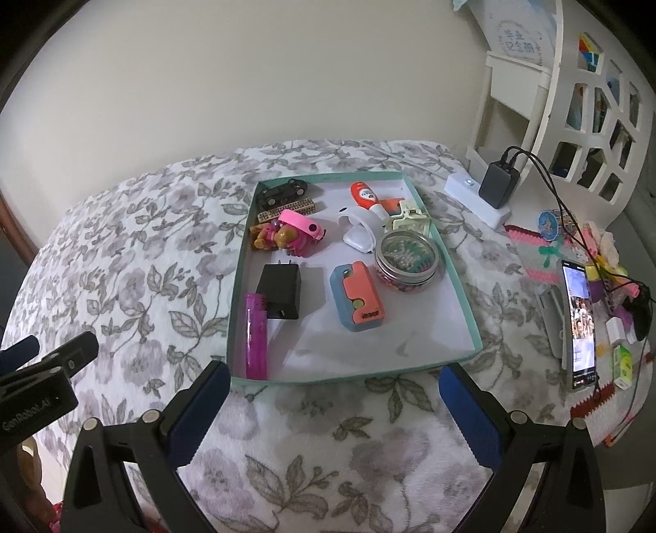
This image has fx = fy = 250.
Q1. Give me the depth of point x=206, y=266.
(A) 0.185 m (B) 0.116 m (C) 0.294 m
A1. C

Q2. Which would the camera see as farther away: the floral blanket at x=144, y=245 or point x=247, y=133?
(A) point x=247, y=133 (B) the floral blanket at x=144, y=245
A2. A

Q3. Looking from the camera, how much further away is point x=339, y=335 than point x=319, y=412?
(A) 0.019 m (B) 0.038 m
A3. B

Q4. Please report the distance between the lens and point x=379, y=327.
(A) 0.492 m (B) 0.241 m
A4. B

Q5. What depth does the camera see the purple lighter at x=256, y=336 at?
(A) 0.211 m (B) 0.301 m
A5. A

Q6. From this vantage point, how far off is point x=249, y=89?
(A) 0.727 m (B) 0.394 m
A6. B

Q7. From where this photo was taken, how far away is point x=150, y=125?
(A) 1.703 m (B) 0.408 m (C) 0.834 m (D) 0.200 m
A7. B

